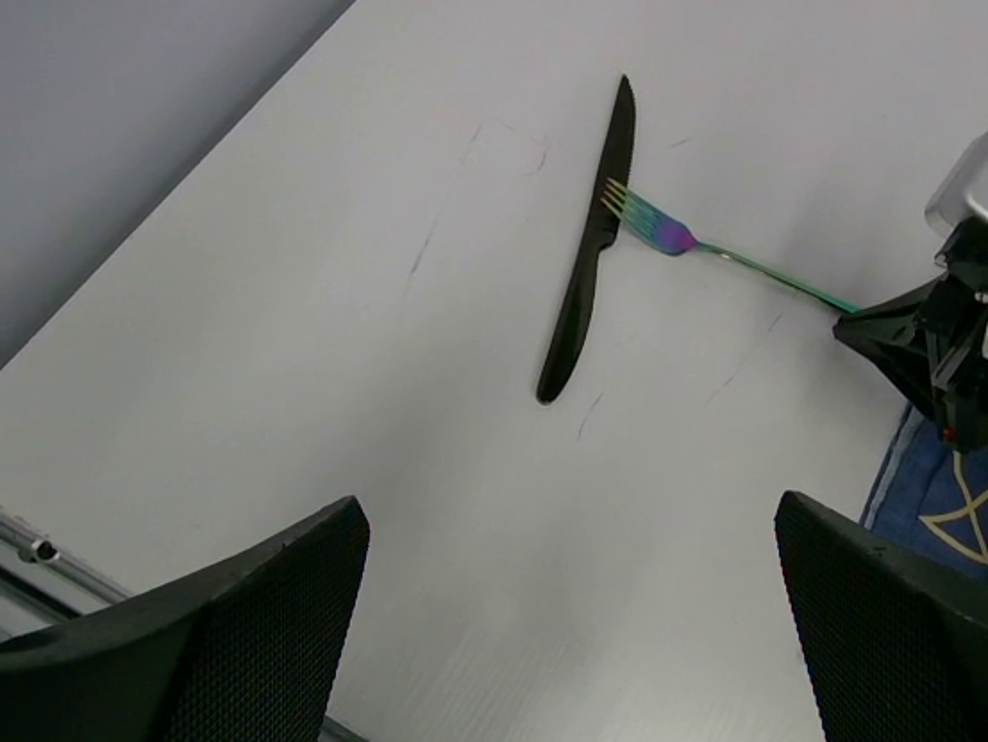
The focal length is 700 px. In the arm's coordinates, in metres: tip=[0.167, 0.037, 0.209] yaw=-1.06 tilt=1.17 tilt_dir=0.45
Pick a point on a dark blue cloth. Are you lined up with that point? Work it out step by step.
Dark blue cloth: pixel (919, 489)
Where the gripper would land, going straight down: (513, 577)
Gap right in the picture ≈ 0.223 m
Gap up in the picture ≈ 0.049 m
Picture right, in the arm's axes = (cos(yaw), sin(yaw)) = (cos(-1.06), sin(-1.06)) = (0.489, -0.872)
Picture up, in the arm's axes = (-sin(yaw), cos(yaw)) = (0.872, 0.489)
Move = gap right × picture right + gap up × picture up = 0.223 × (0.489, -0.872) + 0.049 × (0.872, 0.489) = (0.152, -0.170) m
Goal = tip + move = (0.167, 0.037) + (0.152, -0.170) = (0.319, -0.133) m
Distance to move = √(0.152² + (-0.170)²) = 0.228 m
Lined up (within 0.02 m)? 0.228 ≥ 0.02, so no
